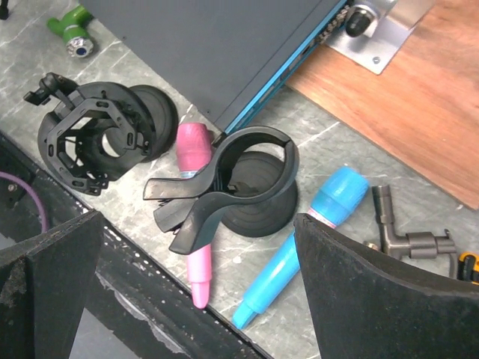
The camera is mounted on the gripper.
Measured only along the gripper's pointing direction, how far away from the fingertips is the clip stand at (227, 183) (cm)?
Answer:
Approximately 5.5 centimetres.
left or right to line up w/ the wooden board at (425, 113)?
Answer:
It's right for the wooden board at (425, 113).
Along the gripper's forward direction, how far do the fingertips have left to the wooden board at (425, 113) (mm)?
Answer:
It's 208 millimetres.
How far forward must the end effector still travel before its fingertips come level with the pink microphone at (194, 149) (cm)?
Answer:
20.4 centimetres or so.
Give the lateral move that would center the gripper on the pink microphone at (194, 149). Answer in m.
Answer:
0.014 metres left.
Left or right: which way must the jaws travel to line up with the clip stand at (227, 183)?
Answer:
Right.
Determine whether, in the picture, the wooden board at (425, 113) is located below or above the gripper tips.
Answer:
The wooden board at (425, 113) appears above the gripper tips in the picture.
